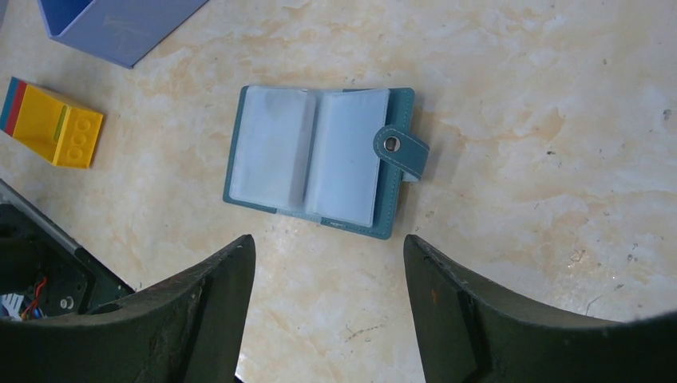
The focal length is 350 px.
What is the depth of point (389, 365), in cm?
24.4
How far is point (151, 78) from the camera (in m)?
0.35
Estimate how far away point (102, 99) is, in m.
0.38
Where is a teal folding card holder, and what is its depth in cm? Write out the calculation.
Location: (327, 151)
Opposite edges: (315, 221), (341, 89)
Apparent size = √((341 - 315)² + (221 - 89)²) = 135 px
Actual size ≈ 10.1 cm
Depth = focal length · actual size / apparent size = 350 · 10.1 / 135 = 26.2 cm
